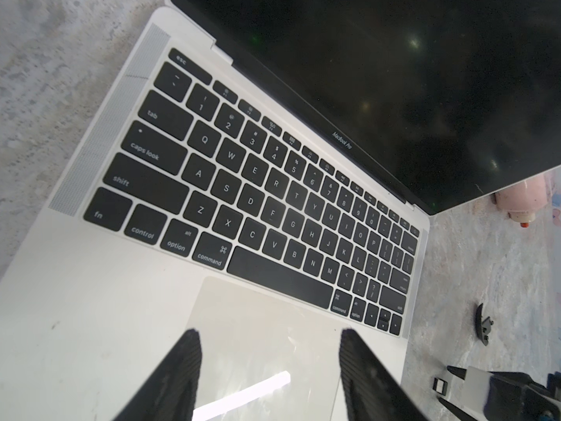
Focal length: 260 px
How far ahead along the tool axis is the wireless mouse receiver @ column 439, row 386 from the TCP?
Approximately 102 mm.
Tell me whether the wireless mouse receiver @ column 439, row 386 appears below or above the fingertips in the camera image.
The wireless mouse receiver @ column 439, row 386 appears below the fingertips in the camera image.
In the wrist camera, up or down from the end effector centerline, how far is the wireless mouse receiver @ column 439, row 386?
Should be 219 mm down.
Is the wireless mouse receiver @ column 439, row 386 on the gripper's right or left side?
Right, as far as I can tell.
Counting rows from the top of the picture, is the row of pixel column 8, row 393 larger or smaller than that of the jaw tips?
The row number is larger for pixel column 8, row 393.
